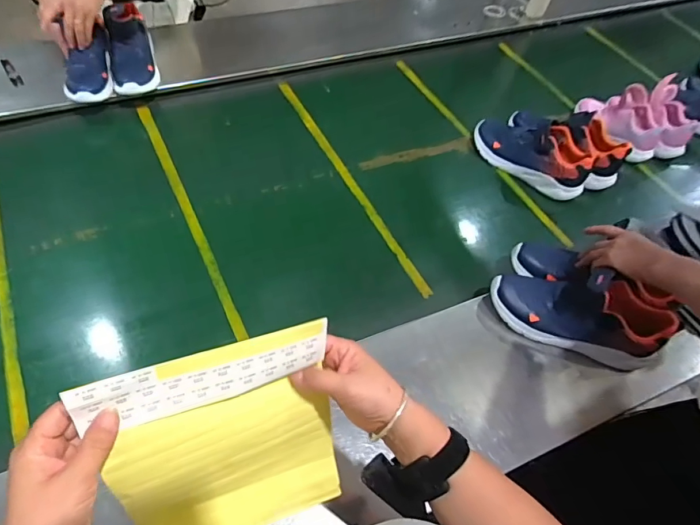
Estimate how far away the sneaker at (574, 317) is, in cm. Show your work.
Edge pixels: (493, 279), (669, 341)
Actual size across the line of sight ≈ 30.7 cm
Size in the image = √((669 − 493)² + (341 − 279)²) = 187 px
Focal length ≈ 430 px
Depth = focal length × actual size ÷ size in the image = 430 × 30.7 ÷ 187 = 70.6 cm
